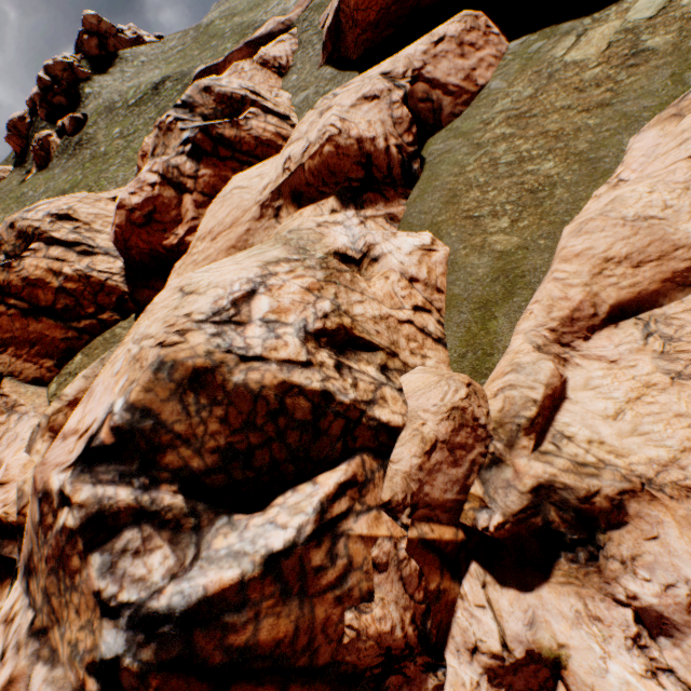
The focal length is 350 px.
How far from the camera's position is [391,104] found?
16.4 m

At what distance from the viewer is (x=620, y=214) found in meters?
8.55

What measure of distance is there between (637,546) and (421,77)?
2065 cm

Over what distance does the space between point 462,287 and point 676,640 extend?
9665 millimetres

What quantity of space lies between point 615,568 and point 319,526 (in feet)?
18.3

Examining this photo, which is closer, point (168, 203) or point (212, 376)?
point (212, 376)

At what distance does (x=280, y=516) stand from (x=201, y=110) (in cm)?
2739

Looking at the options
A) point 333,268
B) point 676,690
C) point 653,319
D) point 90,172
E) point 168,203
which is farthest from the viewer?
point 90,172

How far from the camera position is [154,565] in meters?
6.34

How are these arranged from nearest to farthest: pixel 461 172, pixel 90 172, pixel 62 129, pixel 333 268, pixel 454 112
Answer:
pixel 333 268 → pixel 461 172 → pixel 454 112 → pixel 90 172 → pixel 62 129

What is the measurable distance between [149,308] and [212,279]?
2.39 m

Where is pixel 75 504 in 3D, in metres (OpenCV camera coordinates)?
(-5.24, 3.08, 6.69)

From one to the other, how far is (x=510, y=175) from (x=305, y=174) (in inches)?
347

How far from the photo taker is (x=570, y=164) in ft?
42.0

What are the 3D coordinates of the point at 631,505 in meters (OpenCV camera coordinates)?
(5.36, 3.01, 6.48)

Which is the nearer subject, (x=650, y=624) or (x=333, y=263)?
(x=650, y=624)

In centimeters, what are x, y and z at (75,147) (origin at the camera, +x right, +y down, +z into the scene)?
(-3990, -2923, 5097)

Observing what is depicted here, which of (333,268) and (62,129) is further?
(62,129)

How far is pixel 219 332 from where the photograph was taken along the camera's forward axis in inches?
311

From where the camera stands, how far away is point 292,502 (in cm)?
725

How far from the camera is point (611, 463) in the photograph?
22.2 ft

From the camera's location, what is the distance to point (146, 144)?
105ft

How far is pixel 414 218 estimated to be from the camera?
14.8m
